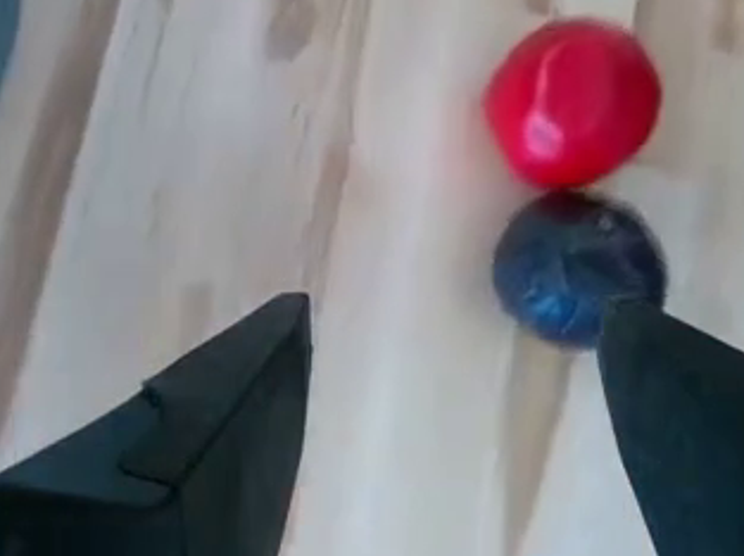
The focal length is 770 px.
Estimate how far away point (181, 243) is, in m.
0.284
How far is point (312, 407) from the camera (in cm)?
29.2
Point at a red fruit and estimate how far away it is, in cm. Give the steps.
Position in the image: (576, 89)
Opposite edges: (501, 149), (645, 53)
Size in pixels = √((645 - 501)² + (149 - 53)²) = 173 px
Physical size ≈ 6.5 cm
Depth = focal length · physical size / size in pixels = 770 · 6.5 / 173 = 28.9 cm
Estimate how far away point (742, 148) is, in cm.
37.0
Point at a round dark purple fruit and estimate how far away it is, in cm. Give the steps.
Position in the image: (576, 250)
Opposite edges: (508, 309), (643, 225)
Size in pixels = √((643 - 508)² + (309 - 225)²) = 159 px
Physical size ≈ 6.0 cm
Depth = focal length · physical size / size in pixels = 770 · 6.0 / 159 = 29.1 cm
